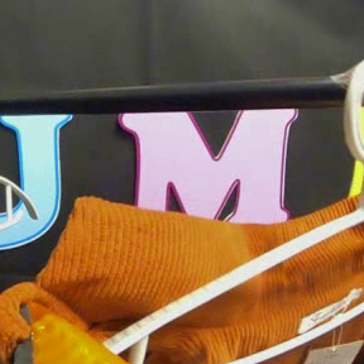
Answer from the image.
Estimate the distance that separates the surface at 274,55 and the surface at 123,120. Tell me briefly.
About 352 mm apart.
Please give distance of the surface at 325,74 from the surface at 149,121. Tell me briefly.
Looks like 420 mm.
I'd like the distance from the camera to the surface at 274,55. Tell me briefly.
779 mm or so.
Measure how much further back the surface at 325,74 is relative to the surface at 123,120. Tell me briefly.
I'd say 120 mm.
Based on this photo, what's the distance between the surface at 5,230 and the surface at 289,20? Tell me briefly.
Estimated: 743 mm.
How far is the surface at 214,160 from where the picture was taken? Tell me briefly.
Maybe 764 mm.
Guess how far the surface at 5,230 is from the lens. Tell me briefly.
694 mm from the camera.
